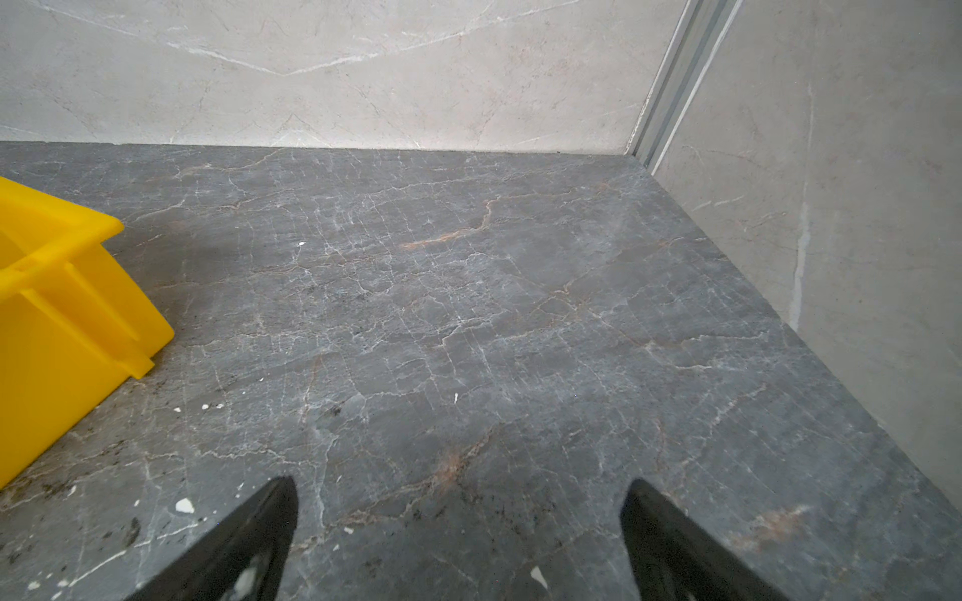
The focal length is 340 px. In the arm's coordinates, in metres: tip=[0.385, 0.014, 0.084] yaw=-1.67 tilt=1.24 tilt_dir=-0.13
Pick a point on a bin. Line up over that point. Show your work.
Bin: at (85, 330)
Going straight down, the gripper lands at: (448, 548)
Offset right in the image ≈ -0.171 m
Offset up in the image ≈ 0.070 m
Image right, in the arm's axes = (cos(yaw), sin(yaw)) = (cos(-1.67), sin(-1.67)) = (-0.099, -0.995)
Image up, in the arm's axes = (-sin(yaw), cos(yaw)) = (0.995, -0.099)
Move = offset right × image right + offset up × image up = -0.171 × (-0.099, -0.995) + 0.070 × (0.995, -0.099) = (0.087, 0.163) m
Target = tip + move = (0.385, 0.014) + (0.087, 0.163) = (0.472, 0.177) m
Distance to move = √(0.087² + 0.163²) = 0.185 m
Lined up already (within 0.02 m)? 0.185 ≥ 0.02, so no
